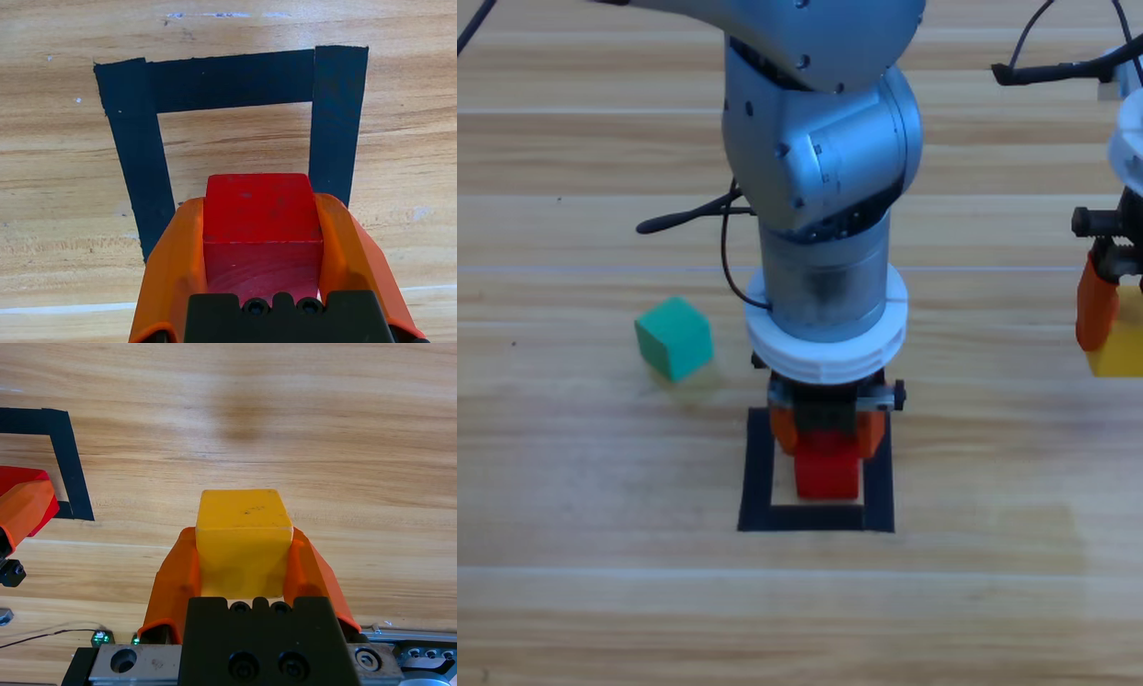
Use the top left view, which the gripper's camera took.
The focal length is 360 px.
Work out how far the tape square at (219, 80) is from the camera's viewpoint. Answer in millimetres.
about 141 mm
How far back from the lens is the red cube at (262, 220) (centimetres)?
about 12.2 cm
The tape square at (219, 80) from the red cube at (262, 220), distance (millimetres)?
about 57 mm
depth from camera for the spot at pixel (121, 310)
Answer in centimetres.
about 20.6 cm
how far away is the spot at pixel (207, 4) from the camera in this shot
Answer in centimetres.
about 12.8 cm
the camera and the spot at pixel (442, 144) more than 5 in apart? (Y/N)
Y
